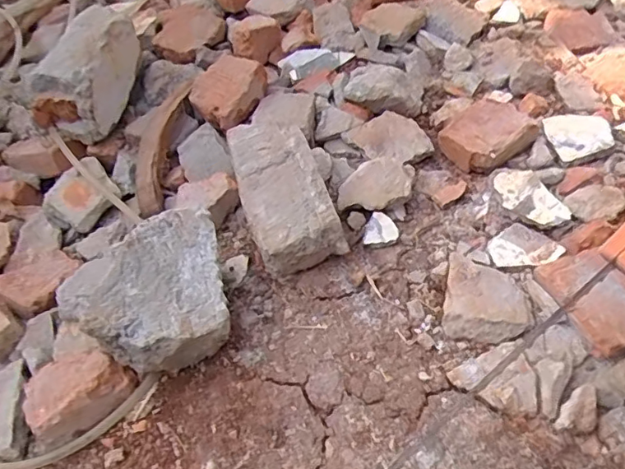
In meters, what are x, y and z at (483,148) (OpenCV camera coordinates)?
(0.205, -0.103, 0.632)

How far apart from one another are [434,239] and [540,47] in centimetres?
37.8

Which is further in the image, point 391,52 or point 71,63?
point 391,52

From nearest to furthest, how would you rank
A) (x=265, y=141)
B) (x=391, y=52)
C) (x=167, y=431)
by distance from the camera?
(x=167, y=431) < (x=265, y=141) < (x=391, y=52)

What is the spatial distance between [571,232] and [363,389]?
11.26 inches

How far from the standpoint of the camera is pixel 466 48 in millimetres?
772

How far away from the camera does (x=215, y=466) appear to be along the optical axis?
0.464 meters

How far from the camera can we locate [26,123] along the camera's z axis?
77.8 centimetres

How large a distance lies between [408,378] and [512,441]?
0.101m

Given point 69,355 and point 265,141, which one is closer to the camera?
point 69,355

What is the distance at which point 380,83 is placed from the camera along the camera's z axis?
2.265ft

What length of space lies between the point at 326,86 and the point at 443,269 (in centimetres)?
34.8

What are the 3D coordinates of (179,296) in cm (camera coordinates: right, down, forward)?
(-12.6, 5.9, 49.3)

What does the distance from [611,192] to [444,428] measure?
0.328 meters

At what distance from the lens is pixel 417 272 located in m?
0.573

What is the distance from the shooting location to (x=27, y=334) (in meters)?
0.564

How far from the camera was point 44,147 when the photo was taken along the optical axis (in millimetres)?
704

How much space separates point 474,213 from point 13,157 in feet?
2.049

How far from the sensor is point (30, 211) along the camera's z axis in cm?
68.4

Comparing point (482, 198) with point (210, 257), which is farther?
point (482, 198)

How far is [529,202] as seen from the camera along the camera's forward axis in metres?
0.594

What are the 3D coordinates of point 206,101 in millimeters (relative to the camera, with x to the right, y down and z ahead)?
(-148, -184, 721)

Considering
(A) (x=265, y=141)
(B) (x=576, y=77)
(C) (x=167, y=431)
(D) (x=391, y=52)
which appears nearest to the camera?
(C) (x=167, y=431)
